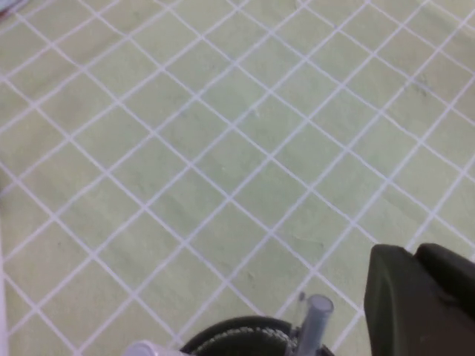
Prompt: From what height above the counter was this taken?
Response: It's 30.4 cm up.

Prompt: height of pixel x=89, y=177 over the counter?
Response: It's 0.0 cm up.

